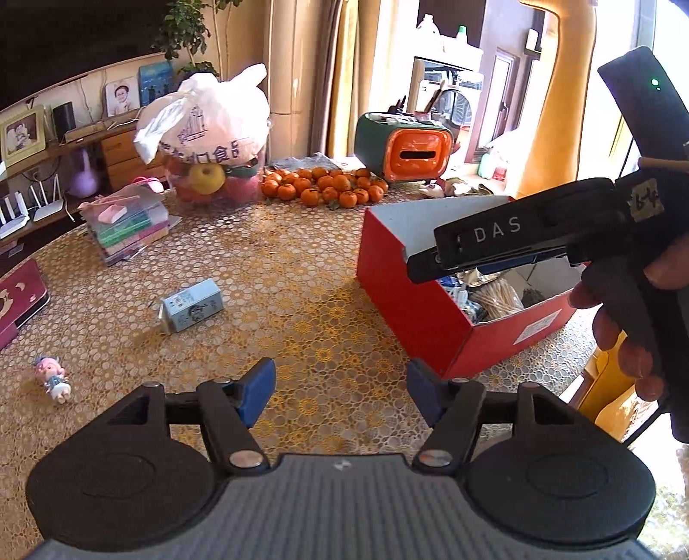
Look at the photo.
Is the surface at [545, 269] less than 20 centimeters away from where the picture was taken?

No.

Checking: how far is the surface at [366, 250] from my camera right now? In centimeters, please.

About 41 centimeters.

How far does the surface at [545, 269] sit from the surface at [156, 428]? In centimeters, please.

That's roughly 53 centimeters.

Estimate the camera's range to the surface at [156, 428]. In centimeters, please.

The depth is 6 centimeters.

